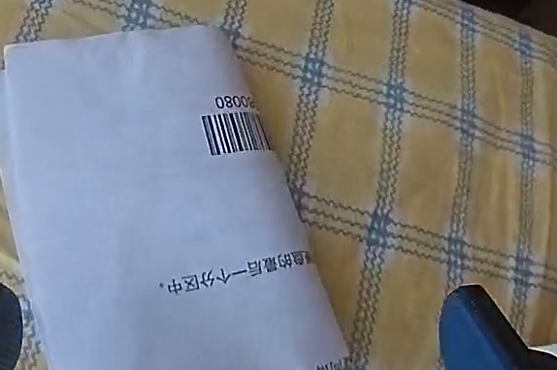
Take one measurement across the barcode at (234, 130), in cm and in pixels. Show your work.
Physical size ≈ 1.7 cm
Endpoints: (204, 134), (263, 128)
Size in the image = √((263 − 204)² + (134 − 128)²) = 59 px
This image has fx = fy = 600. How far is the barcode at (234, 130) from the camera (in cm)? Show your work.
Depth = focal length × physical size ÷ size in the image = 600 × 1.7 ÷ 59 = 17.3 cm
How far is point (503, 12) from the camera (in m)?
0.601
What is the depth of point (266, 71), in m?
0.190
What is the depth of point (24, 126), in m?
0.153
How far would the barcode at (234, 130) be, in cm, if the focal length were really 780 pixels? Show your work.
Depth = focal length × physical size ÷ size in the image = 780 × 1.7 ÷ 59 = 22.5 cm
